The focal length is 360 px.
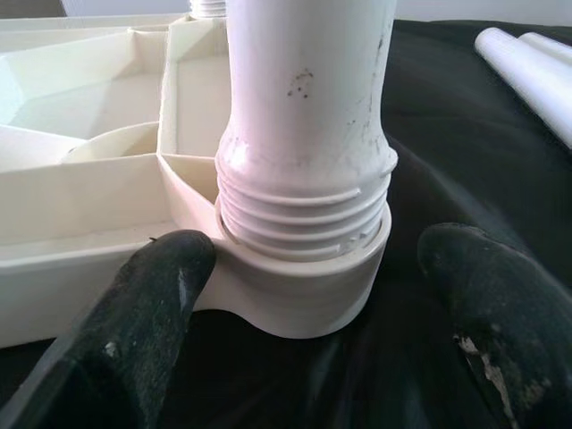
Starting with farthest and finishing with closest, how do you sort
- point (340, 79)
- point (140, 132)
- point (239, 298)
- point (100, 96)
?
point (100, 96)
point (140, 132)
point (239, 298)
point (340, 79)

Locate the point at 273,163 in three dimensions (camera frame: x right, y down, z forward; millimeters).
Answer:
(-3, -10, 75)

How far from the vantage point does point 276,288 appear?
0.090 m

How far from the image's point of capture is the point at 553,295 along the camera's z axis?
0.202 ft

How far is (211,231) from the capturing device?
100 mm

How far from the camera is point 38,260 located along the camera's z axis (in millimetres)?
88

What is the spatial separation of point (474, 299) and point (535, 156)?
170 millimetres

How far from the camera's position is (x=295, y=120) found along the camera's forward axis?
68 millimetres

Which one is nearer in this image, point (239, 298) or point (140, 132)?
point (239, 298)

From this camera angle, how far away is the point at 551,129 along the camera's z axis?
8.54 inches

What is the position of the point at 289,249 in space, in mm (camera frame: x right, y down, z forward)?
(1, 9, 83)

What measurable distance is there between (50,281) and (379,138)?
0.087 metres

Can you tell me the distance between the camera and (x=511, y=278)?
2.60 inches

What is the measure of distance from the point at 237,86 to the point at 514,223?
13.6 centimetres

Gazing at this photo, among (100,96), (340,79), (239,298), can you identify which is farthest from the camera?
(100,96)

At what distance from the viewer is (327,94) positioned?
0.066m

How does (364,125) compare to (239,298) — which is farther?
(239,298)

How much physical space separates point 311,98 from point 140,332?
51 mm

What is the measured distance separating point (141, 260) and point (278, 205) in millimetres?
30

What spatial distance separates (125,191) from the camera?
5.09 inches

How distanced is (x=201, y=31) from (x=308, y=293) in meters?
0.263

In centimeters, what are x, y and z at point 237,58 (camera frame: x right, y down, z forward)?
(-1.0, -2.9, 6.9)

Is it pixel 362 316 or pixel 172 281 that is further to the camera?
pixel 362 316
